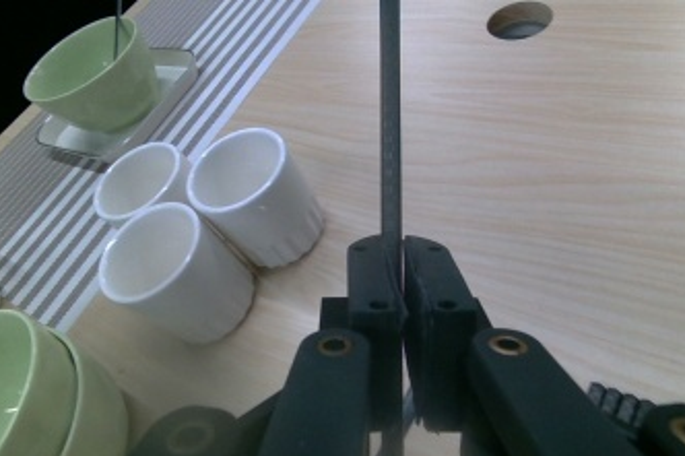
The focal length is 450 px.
**Question:** length the white cup at (244, 205) please
Answer in cm.
**Answer:** About 8.7 centimeters, I think.

**Question:** how far away is the striped placemat from the camera in this shot
Answer in cm.
**Answer:** 42.2 centimeters from the camera.

**Question:** How much is the width of the white cup at (244, 205)? Answer in cm.
**Answer:** I'd put it at 5.8 centimeters.

**Question:** what depth is the white cup at (244, 205) at
Answer in cm.
**Answer:** 23.8 centimeters from the camera.

